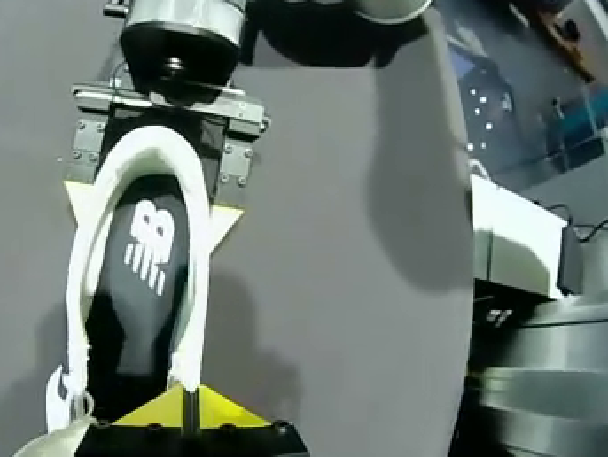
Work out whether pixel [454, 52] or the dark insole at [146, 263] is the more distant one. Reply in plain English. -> Farther: pixel [454, 52]
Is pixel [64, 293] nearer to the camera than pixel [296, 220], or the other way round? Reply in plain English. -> Pixel [64, 293] is closer to the camera.
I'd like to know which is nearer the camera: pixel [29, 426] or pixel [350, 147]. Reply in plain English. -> I'd say pixel [29, 426].
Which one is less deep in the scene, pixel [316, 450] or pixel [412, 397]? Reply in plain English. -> Pretty sure it's pixel [316, 450].
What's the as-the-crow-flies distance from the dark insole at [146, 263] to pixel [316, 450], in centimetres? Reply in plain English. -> Straight line: 21.0 centimeters.
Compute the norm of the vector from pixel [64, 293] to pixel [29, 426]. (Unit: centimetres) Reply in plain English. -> Around 11.4 centimeters.
